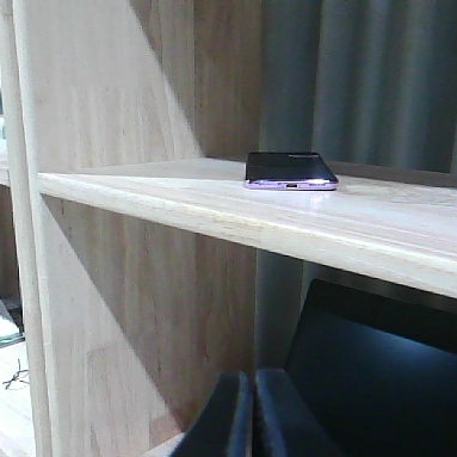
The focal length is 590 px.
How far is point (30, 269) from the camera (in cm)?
53.7
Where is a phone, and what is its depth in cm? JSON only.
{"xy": [271, 170], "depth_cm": 51.1}
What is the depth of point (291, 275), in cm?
77.0
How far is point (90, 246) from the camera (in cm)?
56.7
